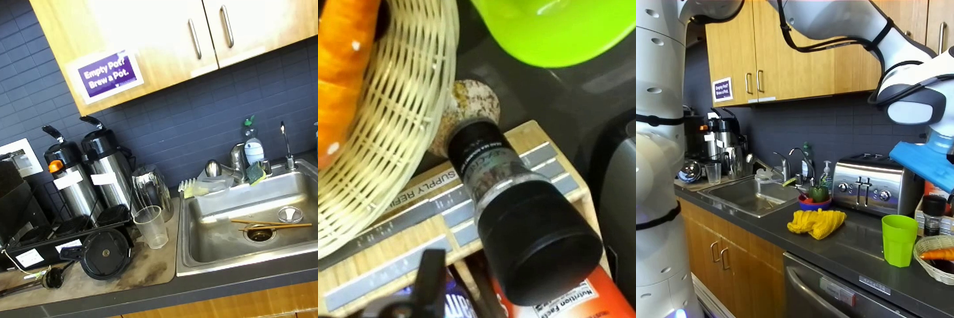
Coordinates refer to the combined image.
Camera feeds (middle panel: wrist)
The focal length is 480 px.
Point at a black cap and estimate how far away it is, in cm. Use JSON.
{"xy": [537, 239], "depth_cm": 23.7}
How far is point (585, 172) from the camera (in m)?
0.441
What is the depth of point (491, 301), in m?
0.374
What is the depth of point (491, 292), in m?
0.371
